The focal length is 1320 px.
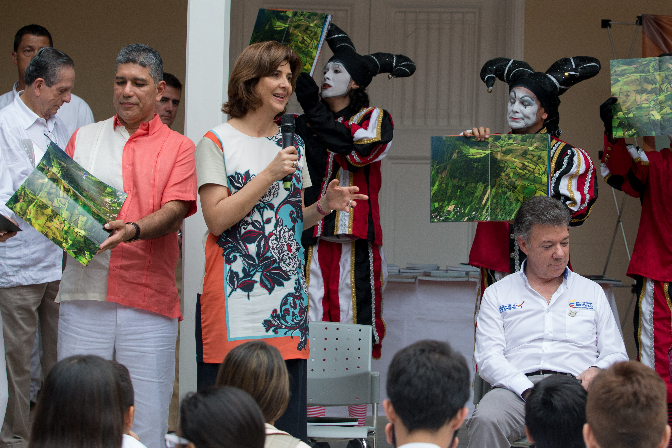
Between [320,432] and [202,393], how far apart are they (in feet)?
8.96

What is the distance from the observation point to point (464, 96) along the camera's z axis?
10.0 meters

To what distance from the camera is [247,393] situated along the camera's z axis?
9.41 ft

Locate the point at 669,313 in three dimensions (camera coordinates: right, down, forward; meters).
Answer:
(1.57, 0.42, 6.23)

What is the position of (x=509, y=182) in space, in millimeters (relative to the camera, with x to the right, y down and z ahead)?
(756, -179, 5781)

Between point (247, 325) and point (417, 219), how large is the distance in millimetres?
5759

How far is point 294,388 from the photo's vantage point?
4465 mm

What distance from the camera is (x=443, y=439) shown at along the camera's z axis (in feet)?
9.38

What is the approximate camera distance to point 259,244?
439 centimetres

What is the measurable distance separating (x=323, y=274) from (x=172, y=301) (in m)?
1.93

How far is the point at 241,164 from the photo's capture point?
4457 mm

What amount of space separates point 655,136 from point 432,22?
221 centimetres

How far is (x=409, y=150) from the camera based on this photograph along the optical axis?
32.8ft

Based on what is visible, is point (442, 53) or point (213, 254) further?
point (442, 53)

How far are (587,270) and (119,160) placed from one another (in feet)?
18.6

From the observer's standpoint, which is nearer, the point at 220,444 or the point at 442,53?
the point at 220,444

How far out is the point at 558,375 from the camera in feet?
12.1

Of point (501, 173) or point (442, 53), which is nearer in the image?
point (501, 173)

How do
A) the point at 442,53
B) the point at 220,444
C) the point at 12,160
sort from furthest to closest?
the point at 442,53 > the point at 12,160 > the point at 220,444

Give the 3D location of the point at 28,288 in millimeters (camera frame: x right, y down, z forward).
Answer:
(-1414, 297, 6102)

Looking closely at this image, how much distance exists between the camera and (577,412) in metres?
3.25

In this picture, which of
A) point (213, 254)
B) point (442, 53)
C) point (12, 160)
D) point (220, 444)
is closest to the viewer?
point (220, 444)

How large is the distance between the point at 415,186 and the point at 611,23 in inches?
73.9
